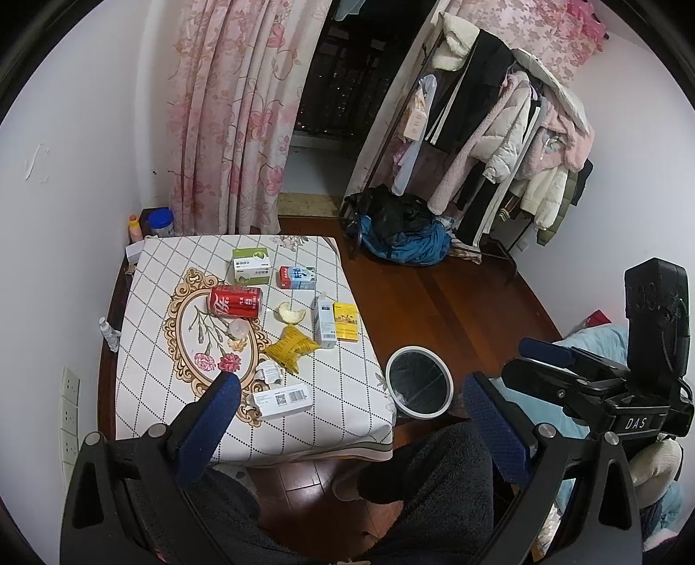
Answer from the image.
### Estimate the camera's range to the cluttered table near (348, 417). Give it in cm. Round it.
47

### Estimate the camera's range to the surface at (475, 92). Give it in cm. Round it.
94

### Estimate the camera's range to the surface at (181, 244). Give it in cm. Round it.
62

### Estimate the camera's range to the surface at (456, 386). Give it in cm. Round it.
111

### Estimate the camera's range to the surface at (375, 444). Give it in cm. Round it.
50

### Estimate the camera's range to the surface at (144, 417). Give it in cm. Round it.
33

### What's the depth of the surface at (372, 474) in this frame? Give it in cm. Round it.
56

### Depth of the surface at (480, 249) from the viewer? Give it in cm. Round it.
196

